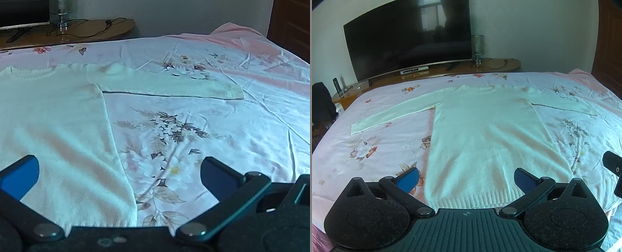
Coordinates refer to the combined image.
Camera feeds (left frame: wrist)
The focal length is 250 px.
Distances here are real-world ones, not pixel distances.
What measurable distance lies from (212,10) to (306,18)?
0.740m

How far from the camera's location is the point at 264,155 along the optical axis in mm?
469

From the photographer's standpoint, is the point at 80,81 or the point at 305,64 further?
the point at 305,64

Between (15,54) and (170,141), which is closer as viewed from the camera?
(170,141)

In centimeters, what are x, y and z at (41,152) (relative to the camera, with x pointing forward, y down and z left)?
(40.5, 5.0, 19.7)

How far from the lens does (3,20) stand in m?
1.075

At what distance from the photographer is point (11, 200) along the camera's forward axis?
0.068 m

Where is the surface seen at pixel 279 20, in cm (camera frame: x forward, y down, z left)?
(173.6, -81.8, -104.9)

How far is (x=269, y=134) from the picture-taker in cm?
52.5

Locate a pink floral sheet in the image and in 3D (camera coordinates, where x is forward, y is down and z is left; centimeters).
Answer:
(244,133), at (52.0, 2.0, -19.6)

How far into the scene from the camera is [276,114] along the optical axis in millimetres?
591

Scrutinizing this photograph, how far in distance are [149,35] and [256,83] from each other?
1.140 meters

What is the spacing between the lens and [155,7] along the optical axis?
1.576 meters

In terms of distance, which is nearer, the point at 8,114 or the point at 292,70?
the point at 8,114

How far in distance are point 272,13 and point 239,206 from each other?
7.196 ft

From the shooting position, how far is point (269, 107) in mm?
621

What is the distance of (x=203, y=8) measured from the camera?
5.542ft

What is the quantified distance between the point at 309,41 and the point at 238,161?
158.0 cm
